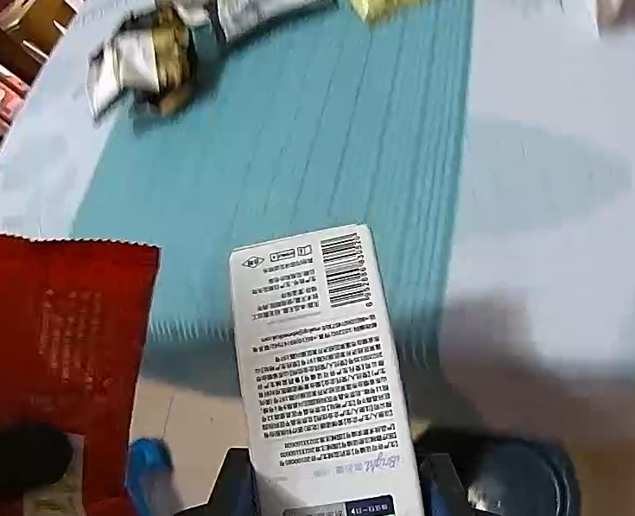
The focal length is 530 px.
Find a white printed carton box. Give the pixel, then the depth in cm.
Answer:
[322, 370], 10.8 cm

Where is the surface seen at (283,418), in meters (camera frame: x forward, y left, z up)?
(0.105, 0.007, -0.033)

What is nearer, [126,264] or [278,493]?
[278,493]

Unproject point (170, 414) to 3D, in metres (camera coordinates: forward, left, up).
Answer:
(1.050, 0.310, -0.320)

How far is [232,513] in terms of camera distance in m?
0.086

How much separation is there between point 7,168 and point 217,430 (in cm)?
74.3

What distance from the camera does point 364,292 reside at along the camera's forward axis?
4.46 inches

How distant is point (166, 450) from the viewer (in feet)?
3.332

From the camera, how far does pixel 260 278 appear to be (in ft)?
0.392

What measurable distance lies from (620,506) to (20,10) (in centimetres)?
177.3

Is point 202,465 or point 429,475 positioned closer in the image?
point 429,475

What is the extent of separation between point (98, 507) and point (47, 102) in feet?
1.146

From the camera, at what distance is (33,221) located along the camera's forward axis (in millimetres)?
289

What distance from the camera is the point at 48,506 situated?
0.120m

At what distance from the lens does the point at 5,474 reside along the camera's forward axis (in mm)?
110

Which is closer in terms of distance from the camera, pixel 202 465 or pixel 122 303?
pixel 122 303

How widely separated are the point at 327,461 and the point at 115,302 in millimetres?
69

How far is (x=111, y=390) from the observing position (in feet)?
0.417

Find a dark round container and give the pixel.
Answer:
(521, 491)
